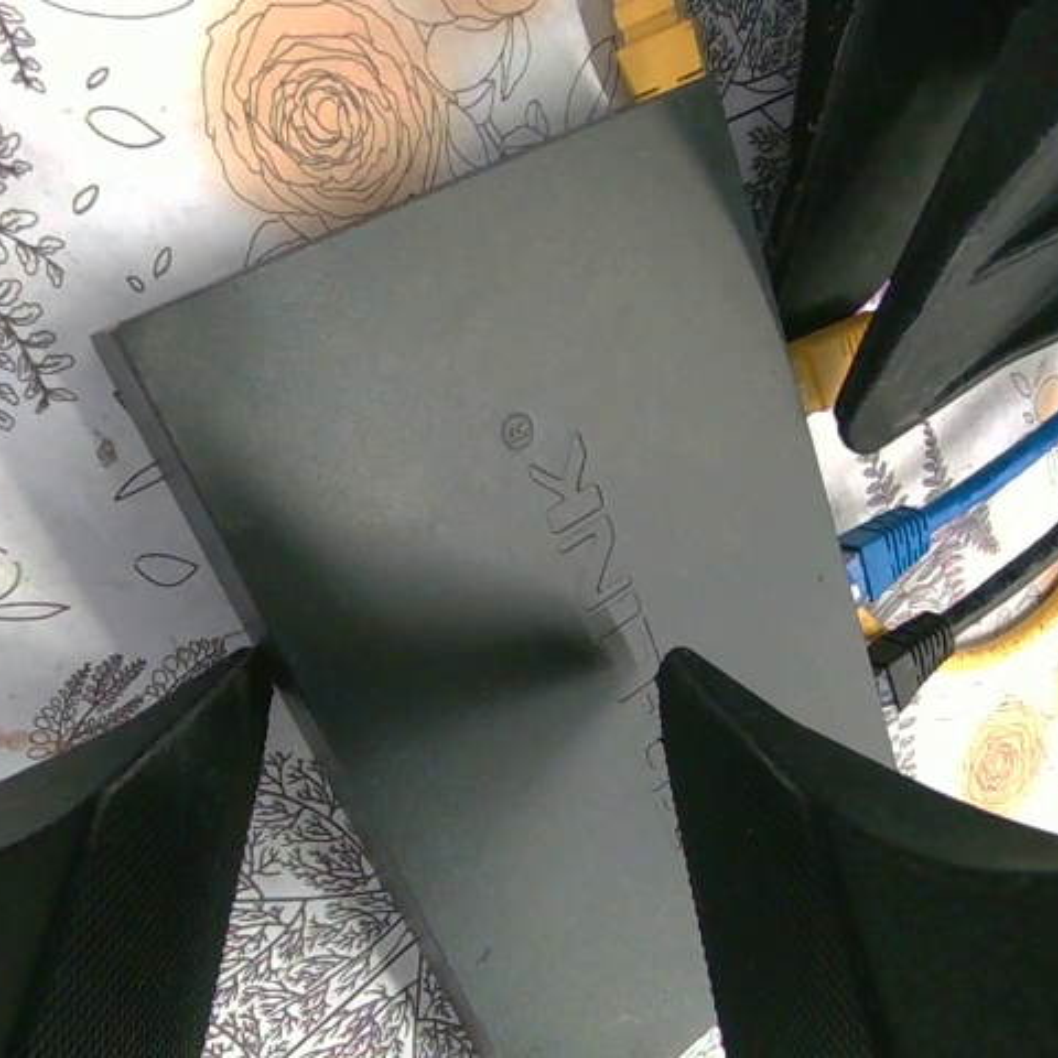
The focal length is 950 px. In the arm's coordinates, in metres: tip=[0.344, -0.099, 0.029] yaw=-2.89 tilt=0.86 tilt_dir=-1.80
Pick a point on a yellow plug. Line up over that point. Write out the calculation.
Yellow plug: at (660, 49)
Going straight down, the gripper lands at: (466, 658)
Offset right in the picture ~ 0.038 m
Offset up in the picture ~ 0.098 m
Picture right, in the arm's axes = (cos(yaw), sin(yaw)) = (cos(-2.89), sin(-2.89)) = (-0.969, -0.249)
Picture up, in the arm's axes = (-sin(yaw), cos(yaw)) = (0.249, -0.969)
Move = offset right * picture right + offset up * picture up = 0.038 * (-0.969, -0.249) + 0.098 * (0.249, -0.969) = (-0.012, -0.104) m
Target = tip + move = (0.344, -0.099) + (-0.012, -0.104) = (0.332, -0.203) m
Length of the move = sqrt((-0.012)**2 + (-0.104)**2) = 0.105 m
Lined up already (within 0.02 m)? 0.105 >= 0.02, so no
